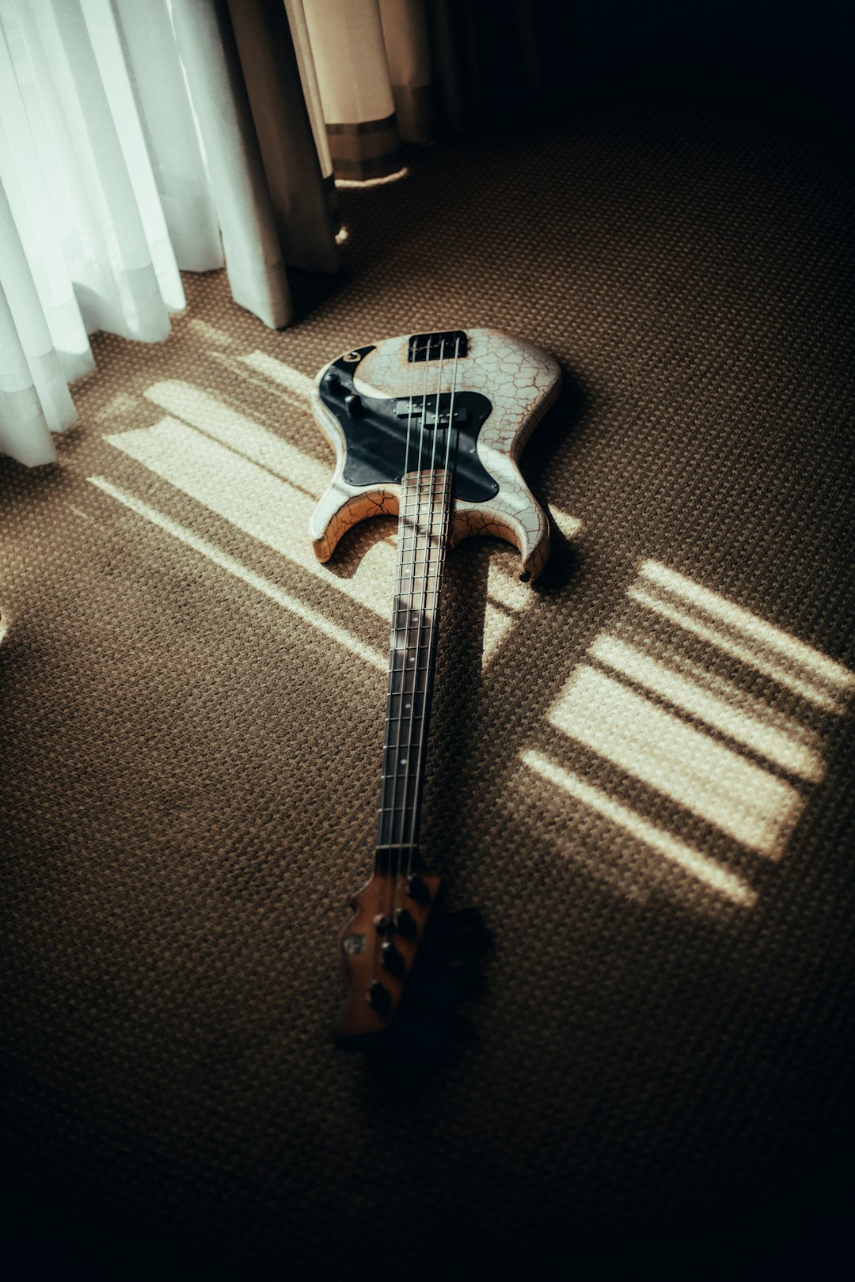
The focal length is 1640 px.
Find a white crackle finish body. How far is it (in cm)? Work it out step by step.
Location: (498, 440)
Endpoints: (313, 514), (559, 384)
Apparent span = √((559 − 313)² + (514 − 384)²) = 278 px
True span ≈ 39.0 cm
Distance from the camera = focal length × true span / apparent span = 1640 × 39.0 / 278 = 230.1 cm
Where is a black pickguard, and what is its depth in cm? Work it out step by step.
Location: (391, 432)
Endpoints: (321, 396), (498, 483)
Apparent span = √((498 − 321)² + (483 − 396)²) = 197 px
True span ≈ 27.6 cm
Distance from the camera = focal length × true span / apparent span = 1640 × 27.6 / 197 = 229.8 cm
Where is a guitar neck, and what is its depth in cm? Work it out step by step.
Location: (410, 661)
Endpoints: (395, 866), (426, 473)
Apparent span = √((426 − 395)² + (866 − 473)²) = 394 px
True span ≈ 49.8 cm
Distance from the camera = focal length × true span / apparent span = 1640 × 49.8 / 394 = 207.3 cm
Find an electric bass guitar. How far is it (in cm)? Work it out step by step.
Location: (438, 498)
Endpoints: (372, 1037), (454, 330)
Apparent span = √((454 − 372)² + (1037 − 330)²) = 712 px
True span ≈ 97.5 cm
Distance from the camera = focal length × true span / apparent span = 1640 × 97.5 / 712 = 224.6 cm
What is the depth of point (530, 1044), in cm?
188.0
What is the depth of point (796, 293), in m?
2.502
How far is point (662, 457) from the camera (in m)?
2.340
